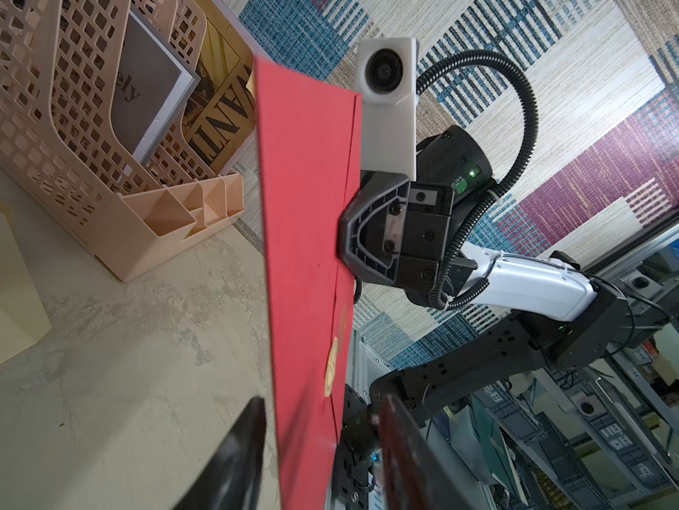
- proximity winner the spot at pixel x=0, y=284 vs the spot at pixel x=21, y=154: the spot at pixel x=0, y=284
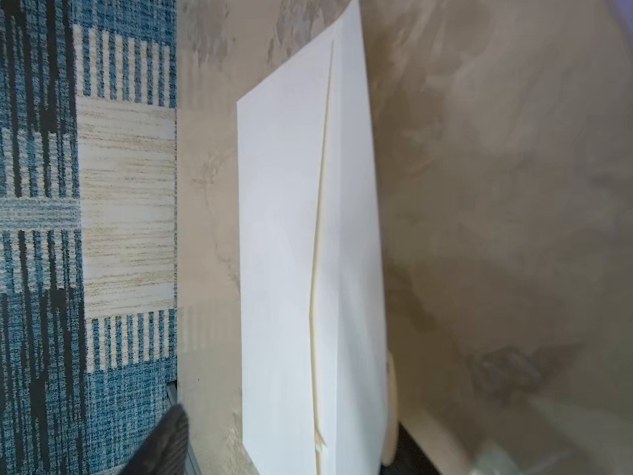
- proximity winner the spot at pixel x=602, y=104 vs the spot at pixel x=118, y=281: the spot at pixel x=602, y=104
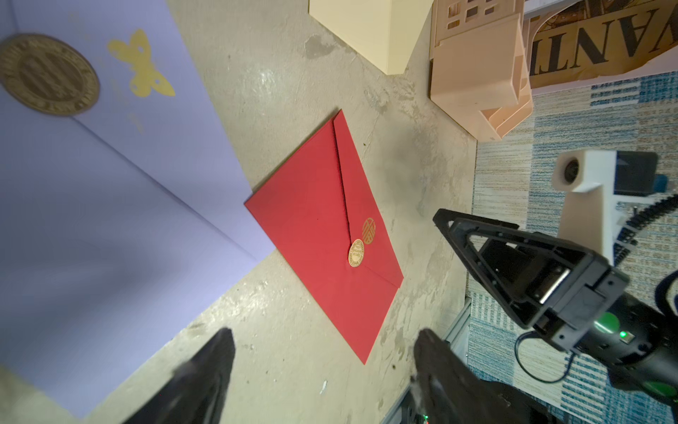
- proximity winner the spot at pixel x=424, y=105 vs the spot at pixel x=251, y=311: the spot at pixel x=251, y=311
